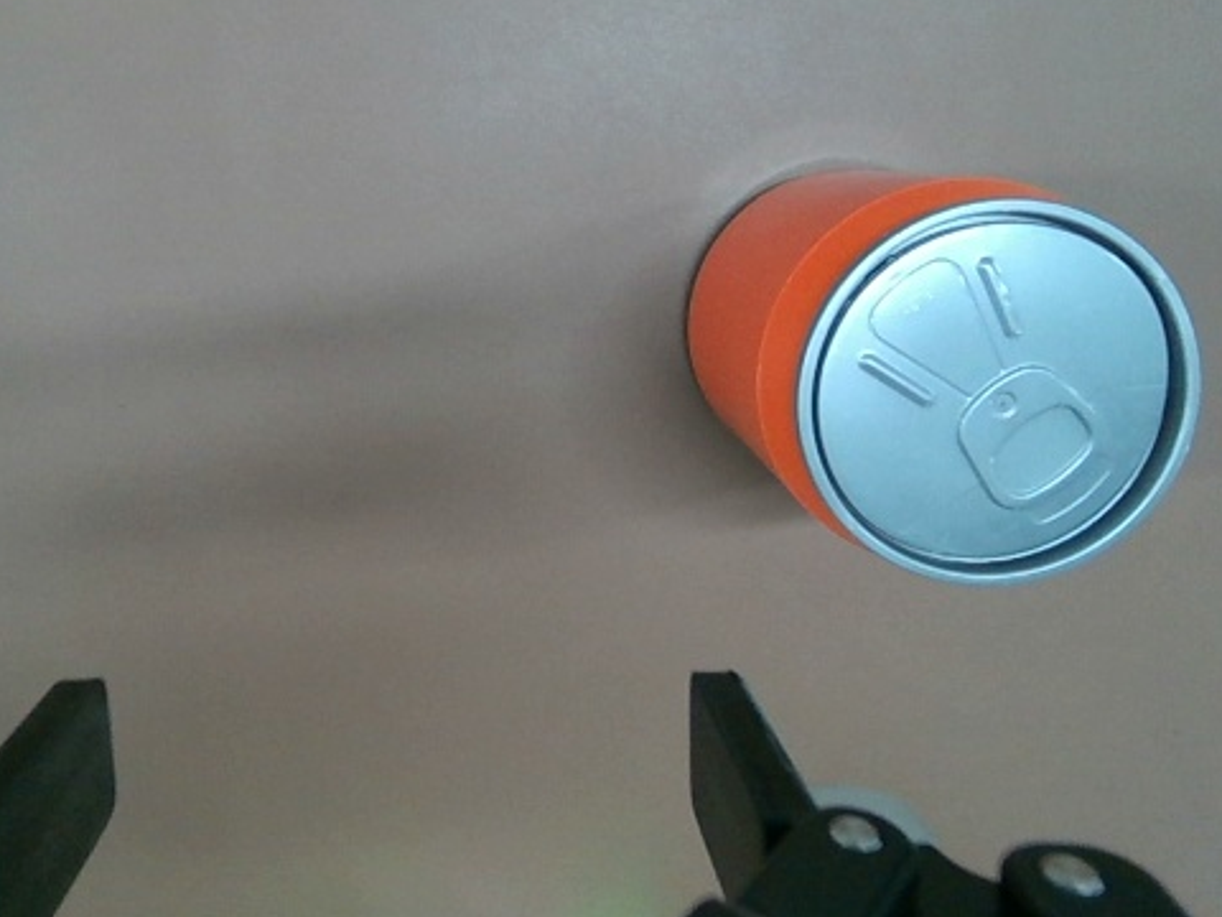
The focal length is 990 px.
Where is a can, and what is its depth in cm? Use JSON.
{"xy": [955, 362], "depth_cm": 41.1}
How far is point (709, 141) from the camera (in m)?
0.584
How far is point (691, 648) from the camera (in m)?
0.642
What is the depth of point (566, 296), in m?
0.605
